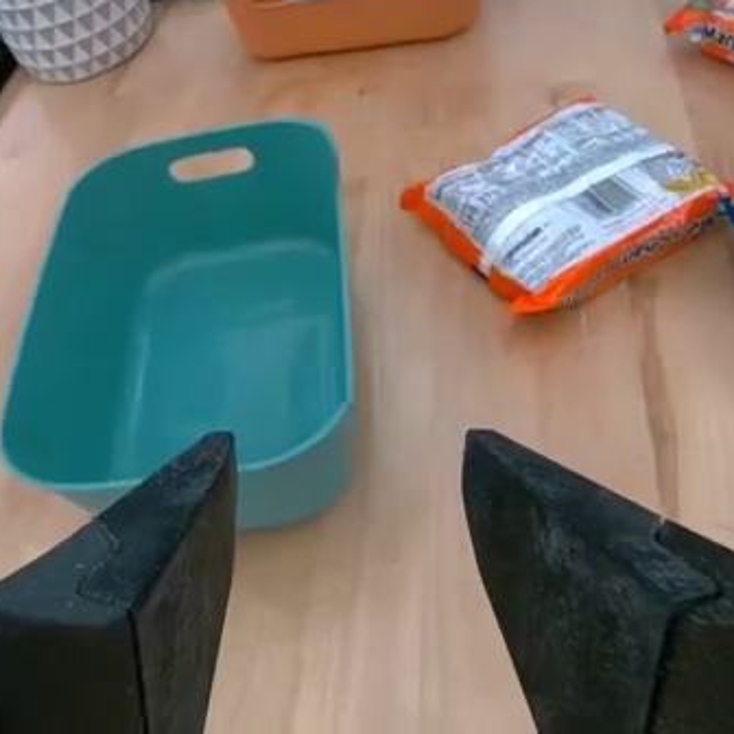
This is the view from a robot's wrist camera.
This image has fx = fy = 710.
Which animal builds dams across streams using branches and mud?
The beaver

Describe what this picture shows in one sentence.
Two dark gripper fingers reach over a light wooden table that holds a plastic bin, an orange packet with a grey and white printed back, and a few other items further back.

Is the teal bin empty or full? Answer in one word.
Empty

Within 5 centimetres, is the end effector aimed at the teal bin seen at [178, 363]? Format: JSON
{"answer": false}

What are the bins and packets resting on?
A light wooden table

